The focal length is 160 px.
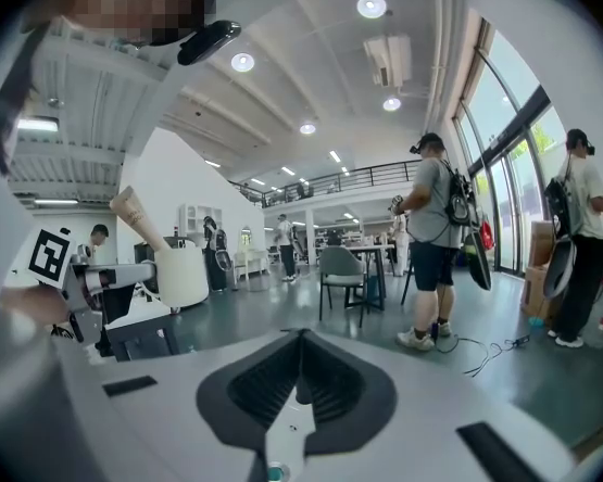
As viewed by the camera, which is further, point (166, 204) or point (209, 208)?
point (209, 208)

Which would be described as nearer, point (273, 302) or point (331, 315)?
point (331, 315)

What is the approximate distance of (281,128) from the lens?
6.927 metres

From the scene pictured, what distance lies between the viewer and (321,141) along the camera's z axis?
6.803 meters

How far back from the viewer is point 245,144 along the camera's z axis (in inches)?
288.02

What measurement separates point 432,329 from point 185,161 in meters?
5.203

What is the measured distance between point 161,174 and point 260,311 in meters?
3.366

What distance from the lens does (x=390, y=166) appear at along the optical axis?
5.679 meters

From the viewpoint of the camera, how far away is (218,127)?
19.398 feet

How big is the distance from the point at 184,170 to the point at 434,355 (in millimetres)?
5042

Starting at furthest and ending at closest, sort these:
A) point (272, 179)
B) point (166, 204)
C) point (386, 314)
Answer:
1. point (272, 179)
2. point (166, 204)
3. point (386, 314)

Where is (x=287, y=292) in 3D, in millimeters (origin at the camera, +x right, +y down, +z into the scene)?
(-265, 958, 2945)

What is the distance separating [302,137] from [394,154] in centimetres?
415.7

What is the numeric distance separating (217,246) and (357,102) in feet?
23.037

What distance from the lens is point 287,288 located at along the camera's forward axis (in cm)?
323.7

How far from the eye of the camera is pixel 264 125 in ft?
21.526

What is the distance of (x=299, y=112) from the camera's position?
6029 mm

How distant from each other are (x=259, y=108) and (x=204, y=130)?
8.181ft

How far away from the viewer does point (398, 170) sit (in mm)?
5500

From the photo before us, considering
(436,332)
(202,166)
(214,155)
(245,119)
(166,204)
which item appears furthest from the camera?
(214,155)

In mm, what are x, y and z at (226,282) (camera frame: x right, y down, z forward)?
(-1632, 897, 3320)

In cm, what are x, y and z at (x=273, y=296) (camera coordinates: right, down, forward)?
(-49.0, 96.3, 271.1)

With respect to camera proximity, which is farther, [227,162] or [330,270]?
[227,162]
